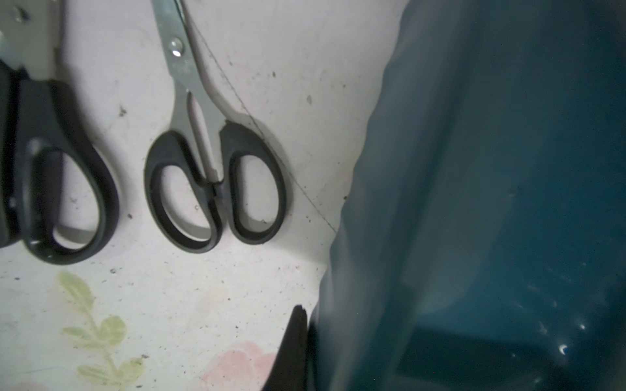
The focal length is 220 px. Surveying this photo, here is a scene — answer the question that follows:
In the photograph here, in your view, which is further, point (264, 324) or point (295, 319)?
point (264, 324)

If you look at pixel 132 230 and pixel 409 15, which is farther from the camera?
pixel 132 230

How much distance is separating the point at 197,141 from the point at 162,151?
0.046 ft

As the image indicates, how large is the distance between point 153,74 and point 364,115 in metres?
0.086

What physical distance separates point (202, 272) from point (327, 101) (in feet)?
0.340

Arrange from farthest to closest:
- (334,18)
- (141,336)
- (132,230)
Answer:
(141,336) > (132,230) > (334,18)

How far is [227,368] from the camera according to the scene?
0.475 ft

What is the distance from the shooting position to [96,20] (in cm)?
7.9

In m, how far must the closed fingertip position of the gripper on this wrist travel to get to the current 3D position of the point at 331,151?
0.068

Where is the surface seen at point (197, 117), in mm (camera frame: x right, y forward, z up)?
(-47, 92, 29)

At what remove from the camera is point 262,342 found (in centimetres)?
13.8

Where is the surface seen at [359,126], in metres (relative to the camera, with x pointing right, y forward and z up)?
(0.022, 0.096, 0.026)

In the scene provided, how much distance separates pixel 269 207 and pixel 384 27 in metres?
0.084

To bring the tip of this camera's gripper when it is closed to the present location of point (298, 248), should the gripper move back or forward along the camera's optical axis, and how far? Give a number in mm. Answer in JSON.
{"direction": "forward", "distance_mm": 20}

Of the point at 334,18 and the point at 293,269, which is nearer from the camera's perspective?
the point at 334,18

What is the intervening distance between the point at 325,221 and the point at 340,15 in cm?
8.0

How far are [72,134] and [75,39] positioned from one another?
0.107 feet

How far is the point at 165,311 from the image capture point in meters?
0.126

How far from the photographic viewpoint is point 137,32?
81 mm

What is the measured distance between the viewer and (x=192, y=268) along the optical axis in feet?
0.384

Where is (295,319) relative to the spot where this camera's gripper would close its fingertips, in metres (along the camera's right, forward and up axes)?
(-0.006, -0.011, 0.005)

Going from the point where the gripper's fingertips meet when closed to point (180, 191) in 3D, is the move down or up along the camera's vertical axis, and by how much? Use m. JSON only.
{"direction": "up", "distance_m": 0.050}

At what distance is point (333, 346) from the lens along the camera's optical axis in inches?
2.79

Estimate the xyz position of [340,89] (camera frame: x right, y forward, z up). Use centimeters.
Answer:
(1.2, 9.0, 3.9)

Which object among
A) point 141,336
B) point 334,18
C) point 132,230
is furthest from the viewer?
point 141,336

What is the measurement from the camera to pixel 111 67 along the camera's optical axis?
8.4 centimetres

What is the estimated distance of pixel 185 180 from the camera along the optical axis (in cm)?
10.1
